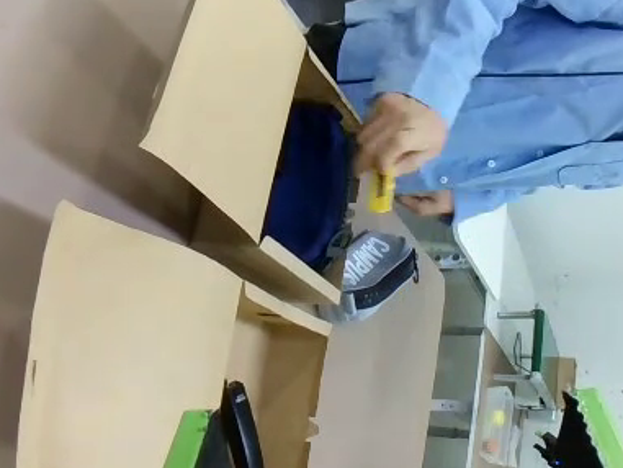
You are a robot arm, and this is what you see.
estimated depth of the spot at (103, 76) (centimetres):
49.9
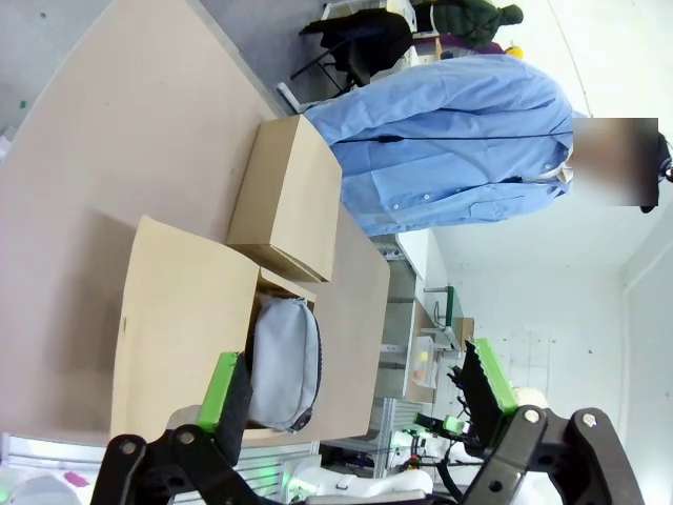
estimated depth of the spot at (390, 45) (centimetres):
200.6
